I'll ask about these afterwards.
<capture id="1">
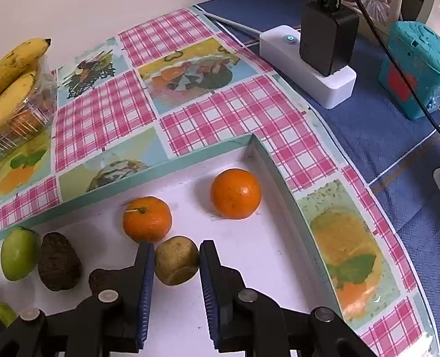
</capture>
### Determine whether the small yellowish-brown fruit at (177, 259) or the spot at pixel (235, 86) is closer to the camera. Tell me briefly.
The small yellowish-brown fruit at (177, 259), it seems.

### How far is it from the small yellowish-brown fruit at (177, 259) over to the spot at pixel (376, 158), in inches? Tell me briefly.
8 in

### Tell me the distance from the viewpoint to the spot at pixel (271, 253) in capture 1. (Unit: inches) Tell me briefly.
7 in or so.

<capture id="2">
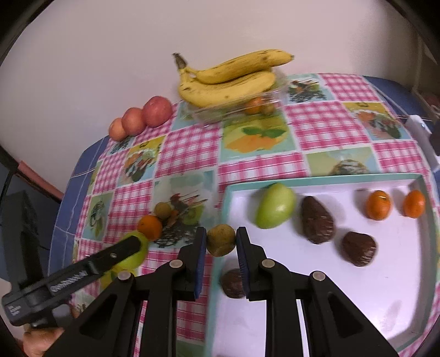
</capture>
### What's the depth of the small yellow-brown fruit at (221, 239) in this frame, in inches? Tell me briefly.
About 5 in from the camera.

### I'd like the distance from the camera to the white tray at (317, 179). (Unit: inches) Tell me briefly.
Its depth is about 6 in.

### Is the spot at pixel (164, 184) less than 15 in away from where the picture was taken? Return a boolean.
True

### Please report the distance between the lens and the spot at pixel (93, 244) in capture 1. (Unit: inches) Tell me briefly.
Maybe 8 in.

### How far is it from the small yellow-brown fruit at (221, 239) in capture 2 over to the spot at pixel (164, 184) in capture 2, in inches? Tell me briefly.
About 7 in.

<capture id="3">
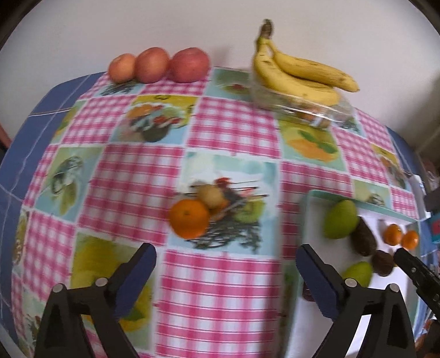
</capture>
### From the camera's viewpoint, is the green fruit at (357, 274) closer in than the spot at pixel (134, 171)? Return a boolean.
True

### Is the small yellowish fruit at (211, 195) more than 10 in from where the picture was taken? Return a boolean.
False

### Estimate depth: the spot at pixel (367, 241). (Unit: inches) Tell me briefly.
6 in, roughly.

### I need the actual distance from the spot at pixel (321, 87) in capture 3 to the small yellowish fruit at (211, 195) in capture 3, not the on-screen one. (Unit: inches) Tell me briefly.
Approximately 10 in.

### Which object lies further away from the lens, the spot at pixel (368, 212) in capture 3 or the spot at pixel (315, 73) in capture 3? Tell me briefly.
The spot at pixel (315, 73) in capture 3, it's more distant.

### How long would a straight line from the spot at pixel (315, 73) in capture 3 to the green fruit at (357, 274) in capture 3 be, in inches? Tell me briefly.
12 in

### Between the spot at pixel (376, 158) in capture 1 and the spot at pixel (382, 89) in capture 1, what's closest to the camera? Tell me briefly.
It's the spot at pixel (376, 158) in capture 1.

